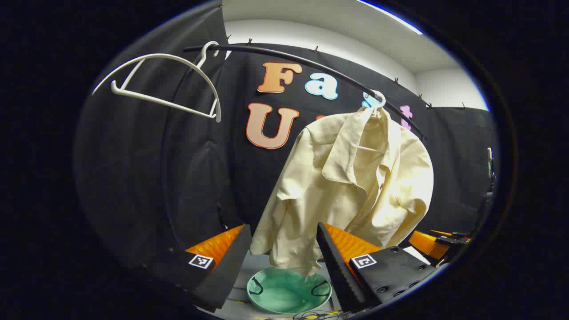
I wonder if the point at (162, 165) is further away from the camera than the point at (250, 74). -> no
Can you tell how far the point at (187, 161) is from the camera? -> 71.2 centimetres
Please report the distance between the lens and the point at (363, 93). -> 79.2 centimetres
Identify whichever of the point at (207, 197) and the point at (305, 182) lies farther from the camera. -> the point at (207, 197)
